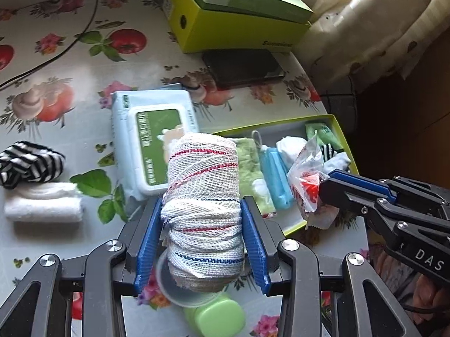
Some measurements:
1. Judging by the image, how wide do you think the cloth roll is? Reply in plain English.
Around 38 millimeters, I'd say.
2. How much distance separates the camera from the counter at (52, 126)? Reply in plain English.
The camera is 254 millimeters from the counter.
